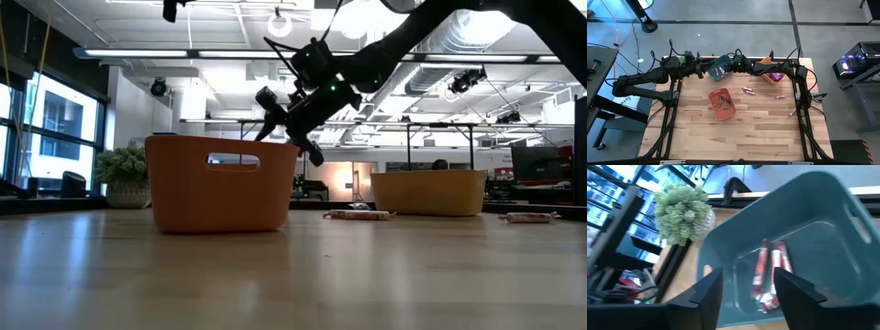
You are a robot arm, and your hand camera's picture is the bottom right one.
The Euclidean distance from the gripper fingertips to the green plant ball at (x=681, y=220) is 23.7 cm.
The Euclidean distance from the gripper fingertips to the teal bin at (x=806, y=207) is 14.5 cm.
